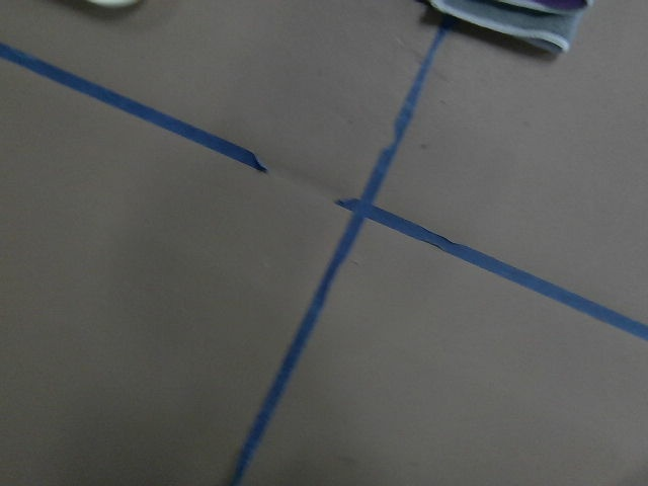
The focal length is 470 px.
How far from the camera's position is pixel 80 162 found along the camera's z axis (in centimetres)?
33.1

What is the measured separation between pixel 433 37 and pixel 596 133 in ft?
0.438

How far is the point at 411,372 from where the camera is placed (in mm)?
335

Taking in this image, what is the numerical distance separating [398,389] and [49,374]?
251mm

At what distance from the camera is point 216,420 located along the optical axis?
33.6 cm

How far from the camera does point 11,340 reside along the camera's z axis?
0.335m

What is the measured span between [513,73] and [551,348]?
0.198 m

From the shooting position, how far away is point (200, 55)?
1.078 feet

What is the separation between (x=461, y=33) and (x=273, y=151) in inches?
6.11

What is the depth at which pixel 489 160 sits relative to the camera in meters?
0.331

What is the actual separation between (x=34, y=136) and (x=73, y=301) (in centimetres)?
12.0

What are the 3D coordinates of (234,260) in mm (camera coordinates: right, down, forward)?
(-65, 14, 333)

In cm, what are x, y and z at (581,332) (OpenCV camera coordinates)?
(18.3, 6.5, 33.4)

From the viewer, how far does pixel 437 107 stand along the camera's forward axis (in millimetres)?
330

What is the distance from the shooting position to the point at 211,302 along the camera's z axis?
0.334m

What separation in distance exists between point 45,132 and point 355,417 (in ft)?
0.984

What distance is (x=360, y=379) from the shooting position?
335 millimetres

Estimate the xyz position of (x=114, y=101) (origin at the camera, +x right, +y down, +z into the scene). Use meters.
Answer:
(-0.148, -0.098, 0.329)
